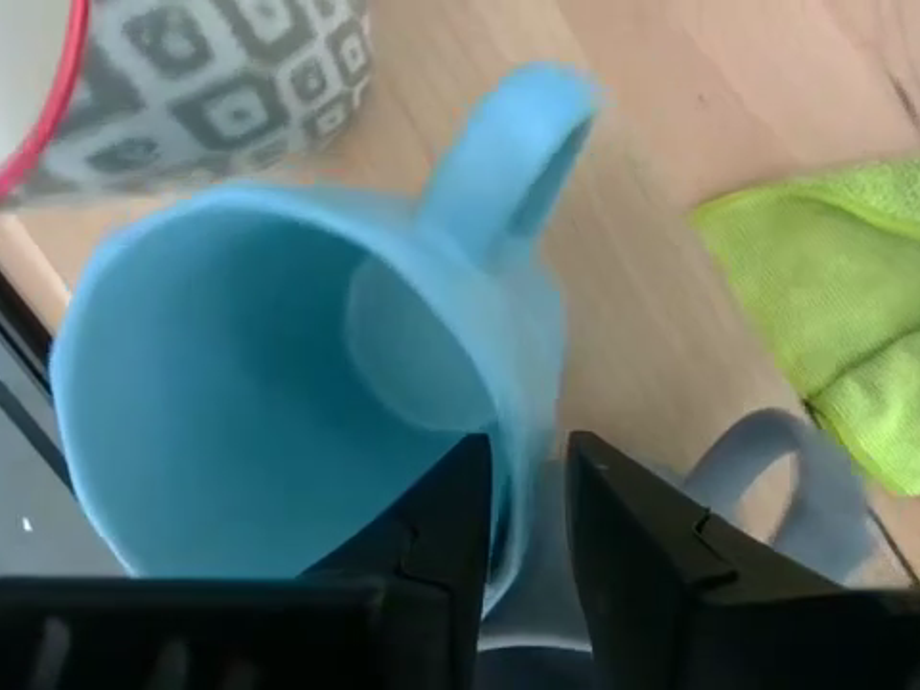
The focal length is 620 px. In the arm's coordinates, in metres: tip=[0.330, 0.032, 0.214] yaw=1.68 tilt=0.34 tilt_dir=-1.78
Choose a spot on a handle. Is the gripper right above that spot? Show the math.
Handle: at (503, 169)
Going straight down, the gripper lands at: (530, 459)
Gap right in the image: about -0.005 m
Gap up in the image: about 0.049 m
Image right, in the arm's axes = (cos(yaw), sin(yaw)) = (cos(1.68), sin(1.68)) = (-0.109, 0.994)
Image up, in the arm's axes = (-sin(yaw), cos(yaw)) = (-0.994, -0.109)
Move = gap right * image right + gap up * image up = -0.005 * (-0.109, 0.994) + 0.049 * (-0.994, -0.109) = (-0.048, -0.010) m
New position = tip + move = (0.330, 0.032) + (-0.048, -0.010) = (0.282, 0.022) m
Length of the move = sqrt((-0.048)^2 + (-0.010)^2) = 0.049 m
Lined up (within 0.02 m)? 0.049 >= 0.02, so no
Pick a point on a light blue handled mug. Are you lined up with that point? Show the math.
Light blue handled mug: at (317, 326)
Going straight down, the gripper lands at: (530, 459)
Gap right in the image: about -0.064 m
Gap up in the image: about 0.013 m
Image right, in the arm's axes = (cos(yaw), sin(yaw)) = (cos(1.68), sin(1.68)) = (-0.109, 0.994)
Image up, in the arm's axes = (-sin(yaw), cos(yaw)) = (-0.994, -0.109)
Move = gap right * image right + gap up * image up = -0.064 * (-0.109, 0.994) + 0.013 * (-0.994, -0.109) = (-0.006, -0.065) m
New position = tip + move = (0.330, 0.032) + (-0.006, -0.065) = (0.324, -0.033) m
Length of the move = sqrt((-0.006)^2 + (-0.065)^2) = 0.065 m
Lined up (within 0.02 m)? 0.065 >= 0.02, so no
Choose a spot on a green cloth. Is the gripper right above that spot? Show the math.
Green cloth: at (899, 261)
Going straight down, the gripper lands at: (530, 459)
Gap right in the image: about 0.114 m
Gap up in the image: about 0.017 m
Image right, in the arm's axes = (cos(yaw), sin(yaw)) = (cos(1.68), sin(1.68)) = (-0.109, 0.994)
Image up, in the arm's axes = (-sin(yaw), cos(yaw)) = (-0.994, -0.109)
Move = gap right * image right + gap up * image up = 0.114 * (-0.109, 0.994) + 0.017 * (-0.994, -0.109) = (-0.029, 0.111) m
New position = tip + move = (0.330, 0.032) + (-0.029, 0.111) = (0.301, 0.143) m
Length of the move = sqrt((-0.029)^2 + 0.111^2) = 0.115 m
Lined up (within 0.02 m)? 0.115 >= 0.02, so no
